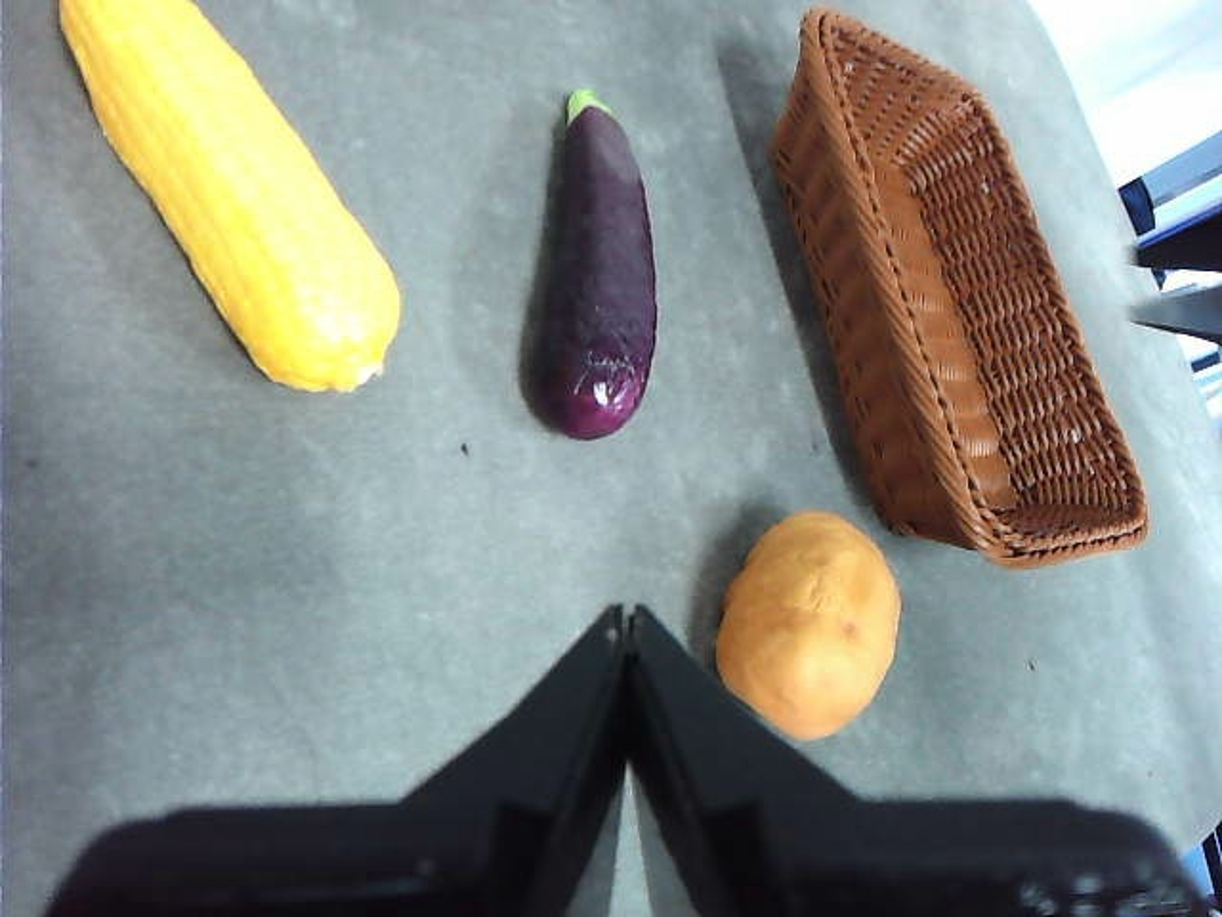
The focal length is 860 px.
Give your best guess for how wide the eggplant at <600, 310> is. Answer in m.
Probably around 0.039 m.
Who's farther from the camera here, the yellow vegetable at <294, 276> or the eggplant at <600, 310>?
Farther: the eggplant
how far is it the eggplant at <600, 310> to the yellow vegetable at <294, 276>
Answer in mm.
108 mm
